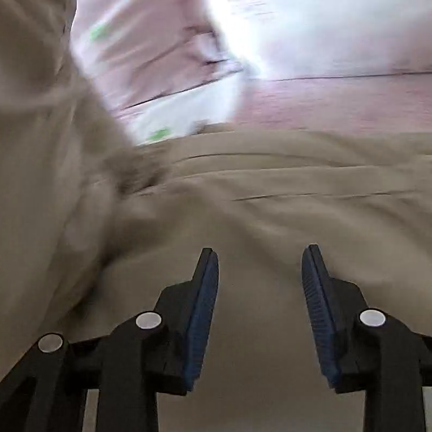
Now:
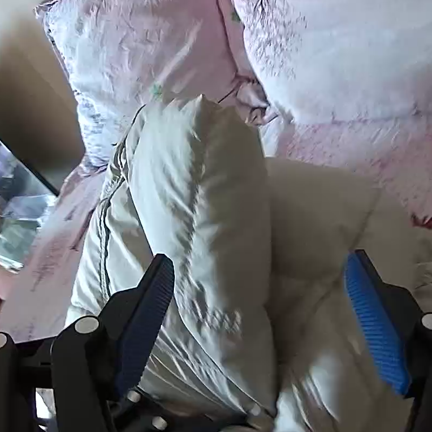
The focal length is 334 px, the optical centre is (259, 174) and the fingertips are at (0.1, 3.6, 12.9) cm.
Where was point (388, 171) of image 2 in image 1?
[379, 122]
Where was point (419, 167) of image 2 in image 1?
[411, 122]
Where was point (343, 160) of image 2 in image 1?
[322, 114]
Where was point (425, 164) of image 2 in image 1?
[417, 119]
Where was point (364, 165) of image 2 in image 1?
[351, 116]
